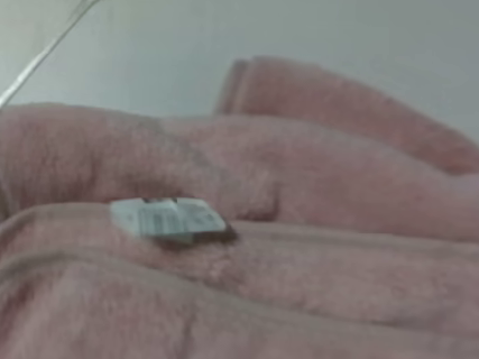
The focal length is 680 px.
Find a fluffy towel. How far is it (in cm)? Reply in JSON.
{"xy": [265, 85], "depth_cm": 24.6}
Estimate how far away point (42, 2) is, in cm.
25.4
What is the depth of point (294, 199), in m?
0.23
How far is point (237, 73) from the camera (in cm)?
24.8
